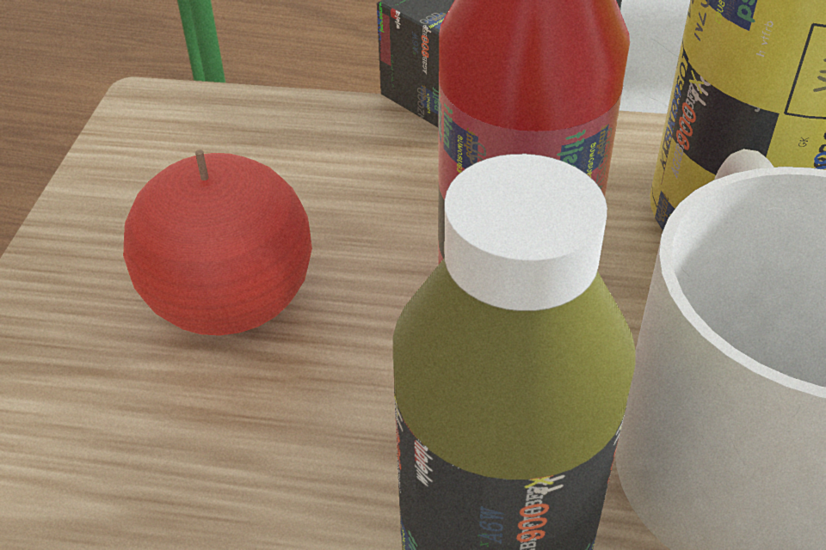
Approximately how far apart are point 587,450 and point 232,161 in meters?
0.16

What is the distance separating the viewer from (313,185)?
1.267 ft

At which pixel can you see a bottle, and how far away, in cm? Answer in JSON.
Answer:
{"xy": [511, 367], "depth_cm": 18.4}

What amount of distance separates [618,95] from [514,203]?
111 mm

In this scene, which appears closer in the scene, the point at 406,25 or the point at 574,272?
the point at 574,272

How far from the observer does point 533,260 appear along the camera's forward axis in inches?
6.64

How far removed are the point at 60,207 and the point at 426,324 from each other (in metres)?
0.24

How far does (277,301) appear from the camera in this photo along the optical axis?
12.17 inches

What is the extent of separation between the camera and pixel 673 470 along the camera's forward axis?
25.1 centimetres

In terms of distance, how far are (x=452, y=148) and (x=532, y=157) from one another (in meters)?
0.10

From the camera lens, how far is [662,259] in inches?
9.25

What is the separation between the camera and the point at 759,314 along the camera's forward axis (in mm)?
296

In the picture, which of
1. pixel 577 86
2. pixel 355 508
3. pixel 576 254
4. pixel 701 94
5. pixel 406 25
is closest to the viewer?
pixel 576 254

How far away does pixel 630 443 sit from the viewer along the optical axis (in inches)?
10.71

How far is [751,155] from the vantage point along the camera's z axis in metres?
0.28

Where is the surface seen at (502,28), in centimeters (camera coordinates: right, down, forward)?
(2.4, -6.5, 25.4)

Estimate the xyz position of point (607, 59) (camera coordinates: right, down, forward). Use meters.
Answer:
(0.053, -0.058, 0.261)

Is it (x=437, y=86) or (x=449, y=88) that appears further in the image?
(x=437, y=86)
